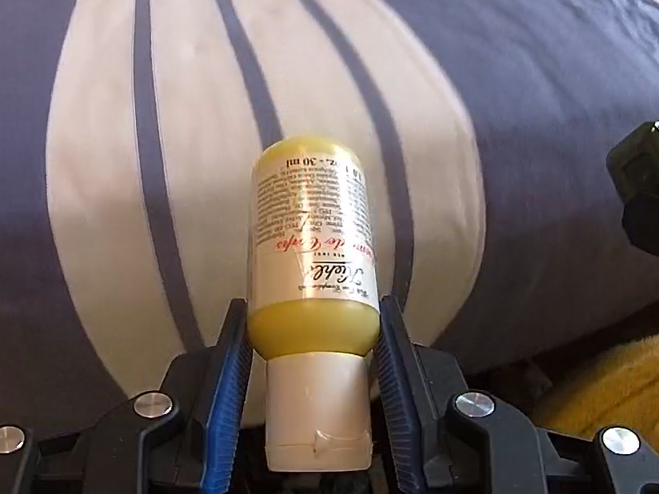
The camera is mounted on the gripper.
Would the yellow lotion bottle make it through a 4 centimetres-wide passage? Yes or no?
yes
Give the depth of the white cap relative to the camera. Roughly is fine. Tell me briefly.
9 centimetres.
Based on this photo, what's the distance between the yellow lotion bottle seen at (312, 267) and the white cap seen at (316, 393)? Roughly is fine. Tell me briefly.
About 3 centimetres.
